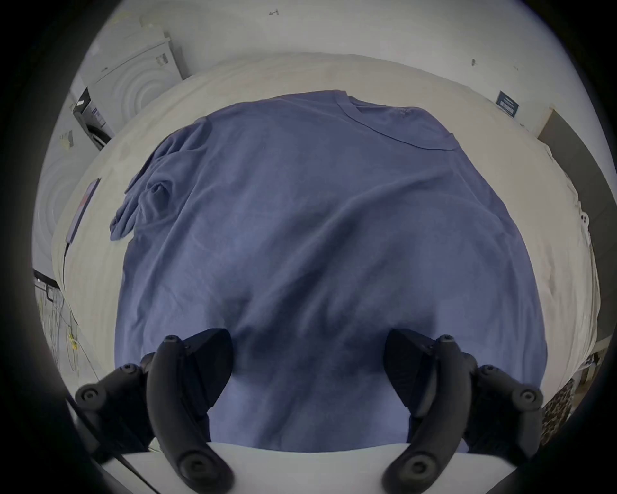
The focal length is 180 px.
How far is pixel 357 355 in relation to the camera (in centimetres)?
10.4

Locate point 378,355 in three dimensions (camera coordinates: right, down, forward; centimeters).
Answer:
(4.7, 7.3, 10.3)

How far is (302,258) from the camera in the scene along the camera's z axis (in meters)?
0.120

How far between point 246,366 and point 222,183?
0.490 ft

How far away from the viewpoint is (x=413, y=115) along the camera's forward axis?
0.189 m

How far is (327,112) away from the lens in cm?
18.5

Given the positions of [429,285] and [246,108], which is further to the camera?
[246,108]

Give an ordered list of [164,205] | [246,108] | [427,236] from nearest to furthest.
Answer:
[427,236] → [164,205] → [246,108]

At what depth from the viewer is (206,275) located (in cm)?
12.0

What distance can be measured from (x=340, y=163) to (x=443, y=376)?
0.163 meters

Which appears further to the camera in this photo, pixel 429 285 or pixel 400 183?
pixel 400 183

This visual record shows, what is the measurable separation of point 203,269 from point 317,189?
0.108m

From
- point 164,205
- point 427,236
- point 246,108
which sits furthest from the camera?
point 246,108

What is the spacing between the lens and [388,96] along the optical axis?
8.35 inches

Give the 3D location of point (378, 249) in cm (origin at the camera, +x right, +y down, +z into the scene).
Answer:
(4.9, 0.2, 12.3)

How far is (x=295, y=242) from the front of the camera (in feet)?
0.410

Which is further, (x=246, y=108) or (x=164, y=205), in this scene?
(x=246, y=108)

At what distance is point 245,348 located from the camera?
0.106 m

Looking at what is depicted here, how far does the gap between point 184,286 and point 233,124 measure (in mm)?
201

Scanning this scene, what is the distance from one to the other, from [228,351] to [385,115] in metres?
0.297

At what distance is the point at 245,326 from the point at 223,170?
139 mm

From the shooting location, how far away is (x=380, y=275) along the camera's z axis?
118mm

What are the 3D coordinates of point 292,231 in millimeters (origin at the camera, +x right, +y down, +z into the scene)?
(-12, -12, 127)
